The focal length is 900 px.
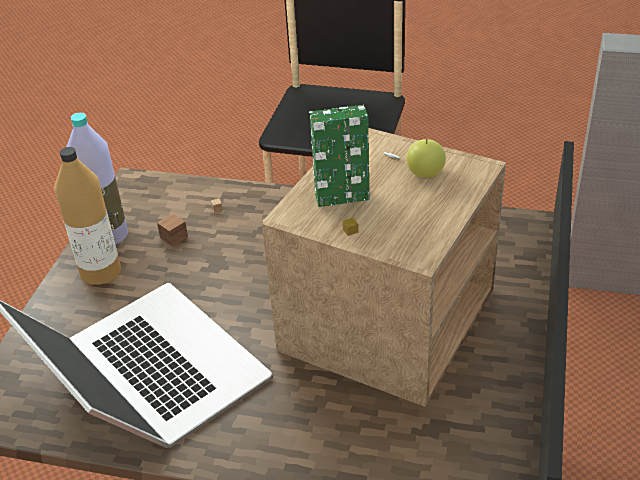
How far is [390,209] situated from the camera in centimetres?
154.3

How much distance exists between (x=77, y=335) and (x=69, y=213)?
0.24 meters

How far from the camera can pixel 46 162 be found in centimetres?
383.1

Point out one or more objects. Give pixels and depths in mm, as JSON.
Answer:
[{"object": "laptop", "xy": [148, 365], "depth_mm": 1701}, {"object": "cube", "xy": [172, 229], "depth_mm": 1963}]

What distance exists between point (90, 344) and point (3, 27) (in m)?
3.61

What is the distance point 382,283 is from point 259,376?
0.34 meters

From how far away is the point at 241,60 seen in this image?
443.6cm

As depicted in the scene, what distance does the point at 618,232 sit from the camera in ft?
9.49

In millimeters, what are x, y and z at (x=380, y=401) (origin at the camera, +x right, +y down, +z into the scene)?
(109, 292, 1623)

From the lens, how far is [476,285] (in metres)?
1.83

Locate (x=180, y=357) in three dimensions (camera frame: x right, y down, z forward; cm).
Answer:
(-26.6, 22.4, 171.3)

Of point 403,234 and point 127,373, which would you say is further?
point 127,373

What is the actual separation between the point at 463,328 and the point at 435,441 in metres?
0.27

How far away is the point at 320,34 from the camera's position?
3.16 m

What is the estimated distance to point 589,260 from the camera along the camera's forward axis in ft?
9.81

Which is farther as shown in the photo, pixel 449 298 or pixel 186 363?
pixel 186 363

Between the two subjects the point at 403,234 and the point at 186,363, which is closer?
the point at 403,234

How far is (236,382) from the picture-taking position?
1659 mm
